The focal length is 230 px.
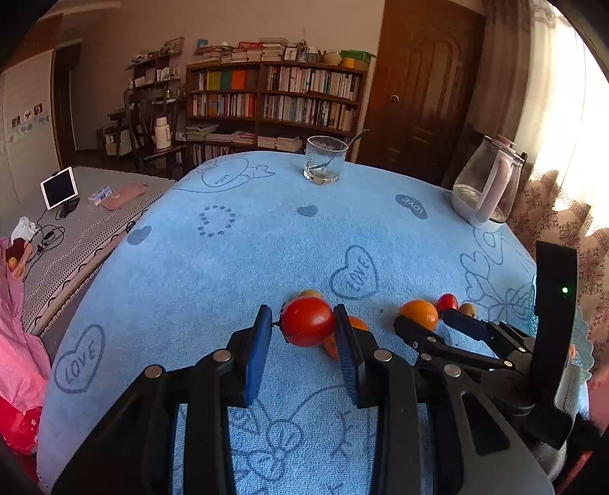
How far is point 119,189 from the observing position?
0.973 meters

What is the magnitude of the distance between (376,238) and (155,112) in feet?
7.021

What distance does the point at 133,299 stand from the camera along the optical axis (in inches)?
7.33

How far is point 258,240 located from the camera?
27.9cm

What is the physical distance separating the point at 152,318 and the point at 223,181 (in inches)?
10.36

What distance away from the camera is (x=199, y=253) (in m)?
0.246

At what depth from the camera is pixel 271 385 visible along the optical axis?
16.1 cm

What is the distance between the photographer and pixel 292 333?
0.110 meters

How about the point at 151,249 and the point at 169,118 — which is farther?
the point at 169,118

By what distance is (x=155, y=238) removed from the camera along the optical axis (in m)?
0.247

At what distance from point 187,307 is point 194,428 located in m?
0.175

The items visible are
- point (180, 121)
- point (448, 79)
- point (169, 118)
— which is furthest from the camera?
point (180, 121)

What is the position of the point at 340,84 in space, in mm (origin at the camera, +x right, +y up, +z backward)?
(288, 1262, -1437)

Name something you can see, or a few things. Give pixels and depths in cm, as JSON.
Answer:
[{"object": "red tomato", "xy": [307, 321], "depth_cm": 10.9}, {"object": "blue-clothed counter", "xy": [266, 236], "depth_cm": 28.5}]

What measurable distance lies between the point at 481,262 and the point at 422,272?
14.3cm

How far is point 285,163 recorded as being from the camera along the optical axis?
1.533ft

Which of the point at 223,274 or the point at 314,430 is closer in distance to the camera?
the point at 314,430

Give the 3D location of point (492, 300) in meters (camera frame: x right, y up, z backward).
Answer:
(0.275, -0.072, -0.249)
